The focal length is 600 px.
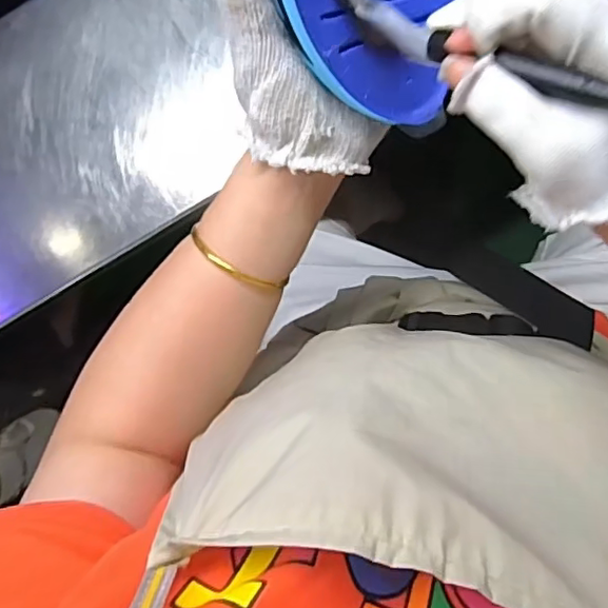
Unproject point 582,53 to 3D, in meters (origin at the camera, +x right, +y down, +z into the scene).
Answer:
(0.109, -0.098, 0.210)

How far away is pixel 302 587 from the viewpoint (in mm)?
219

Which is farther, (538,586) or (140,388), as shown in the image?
(140,388)

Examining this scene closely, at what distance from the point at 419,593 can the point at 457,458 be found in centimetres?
4.7

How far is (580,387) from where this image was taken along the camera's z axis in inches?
10.39

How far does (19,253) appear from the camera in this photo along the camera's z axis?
0.592 metres

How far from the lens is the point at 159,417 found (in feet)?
1.105

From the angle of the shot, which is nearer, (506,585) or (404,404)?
(506,585)

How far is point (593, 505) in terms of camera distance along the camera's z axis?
0.219 m

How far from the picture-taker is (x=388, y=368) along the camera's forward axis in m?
0.273

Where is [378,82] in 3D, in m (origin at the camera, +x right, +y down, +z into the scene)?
(0.039, -0.114, 0.295)

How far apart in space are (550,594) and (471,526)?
1.16 inches

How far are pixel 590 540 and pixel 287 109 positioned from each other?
0.711 ft

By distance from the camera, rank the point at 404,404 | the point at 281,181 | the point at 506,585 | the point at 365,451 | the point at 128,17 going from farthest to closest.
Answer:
the point at 128,17 > the point at 281,181 > the point at 404,404 > the point at 365,451 > the point at 506,585

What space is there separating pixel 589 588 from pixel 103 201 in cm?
48.7

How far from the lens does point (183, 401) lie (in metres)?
0.341

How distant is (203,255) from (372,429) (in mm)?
149

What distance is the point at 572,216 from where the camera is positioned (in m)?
0.237

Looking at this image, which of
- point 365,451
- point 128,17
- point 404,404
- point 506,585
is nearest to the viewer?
point 506,585

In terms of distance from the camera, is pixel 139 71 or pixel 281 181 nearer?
pixel 281 181

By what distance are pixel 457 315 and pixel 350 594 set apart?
0.232 metres

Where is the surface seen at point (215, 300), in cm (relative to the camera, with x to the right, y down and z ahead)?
(-4.4, -0.5, 33.7)

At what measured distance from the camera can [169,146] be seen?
545 millimetres
